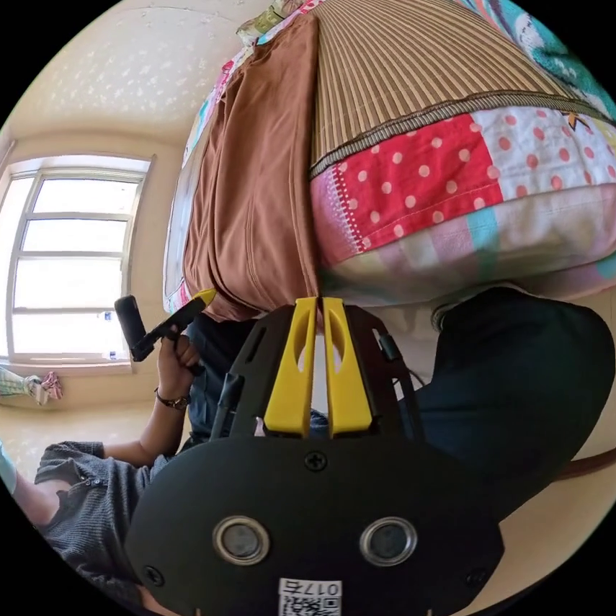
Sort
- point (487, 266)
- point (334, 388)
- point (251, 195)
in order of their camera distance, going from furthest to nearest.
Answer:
point (251, 195) > point (487, 266) > point (334, 388)

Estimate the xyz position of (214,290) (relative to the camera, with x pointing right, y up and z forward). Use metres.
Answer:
(-0.159, 0.029, 0.320)

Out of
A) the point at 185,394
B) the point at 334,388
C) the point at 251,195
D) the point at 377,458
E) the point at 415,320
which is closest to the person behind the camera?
the point at 377,458

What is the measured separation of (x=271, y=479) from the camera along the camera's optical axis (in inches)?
1.58

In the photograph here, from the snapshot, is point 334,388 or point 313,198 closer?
point 334,388

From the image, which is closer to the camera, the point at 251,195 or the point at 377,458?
the point at 377,458

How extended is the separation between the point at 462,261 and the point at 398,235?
0.047 m

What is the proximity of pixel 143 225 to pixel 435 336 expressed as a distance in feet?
6.225

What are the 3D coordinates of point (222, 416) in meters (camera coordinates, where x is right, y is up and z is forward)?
(-0.030, -0.038, 0.063)

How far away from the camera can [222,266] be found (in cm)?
28.1

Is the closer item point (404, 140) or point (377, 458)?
point (377, 458)

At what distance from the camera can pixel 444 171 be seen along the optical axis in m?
0.079

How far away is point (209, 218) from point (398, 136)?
1.029ft

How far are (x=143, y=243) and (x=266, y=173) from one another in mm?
1570

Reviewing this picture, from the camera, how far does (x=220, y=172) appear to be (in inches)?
10.16

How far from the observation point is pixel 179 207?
2.532 feet

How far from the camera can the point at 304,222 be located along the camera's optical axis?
0.488 ft

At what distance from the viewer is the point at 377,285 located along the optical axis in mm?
166

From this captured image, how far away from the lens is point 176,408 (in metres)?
0.309

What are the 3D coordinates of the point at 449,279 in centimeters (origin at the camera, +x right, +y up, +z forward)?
(10.8, 2.2, 13.1)

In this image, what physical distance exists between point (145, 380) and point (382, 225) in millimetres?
1699

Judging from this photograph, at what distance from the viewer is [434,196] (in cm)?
8.9

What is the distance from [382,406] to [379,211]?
0.109m
